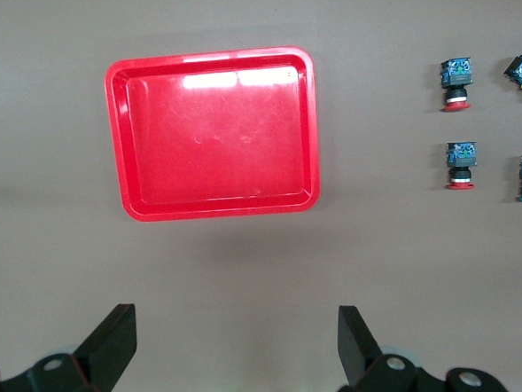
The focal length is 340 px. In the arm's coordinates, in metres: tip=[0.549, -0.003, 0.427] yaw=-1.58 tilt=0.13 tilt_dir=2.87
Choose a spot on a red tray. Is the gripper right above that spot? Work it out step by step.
Red tray: at (214, 129)
Where the gripper would land: (262, 166)
Error right in the image ≈ -0.079 m
Error up in the image ≈ 0.062 m
Image right, in the arm's axes = (cos(yaw), sin(yaw)) = (cos(-1.58), sin(-1.58)) = (-0.009, -1.000)
Image up, in the arm's axes = (-sin(yaw), cos(yaw)) = (1.000, -0.009)
Move = error right * image right + error up * image up = -0.079 * (-0.009, -1.000) + 0.062 * (1.000, -0.009) = (0.063, 0.078) m
New position = tip + move = (0.549, -0.003) + (0.063, 0.078) = (0.612, 0.075) m
Length of the move = sqrt(0.063^2 + 0.078^2) = 0.100 m
Lined up (within 0.02 m)? 0.100 >= 0.02, so no
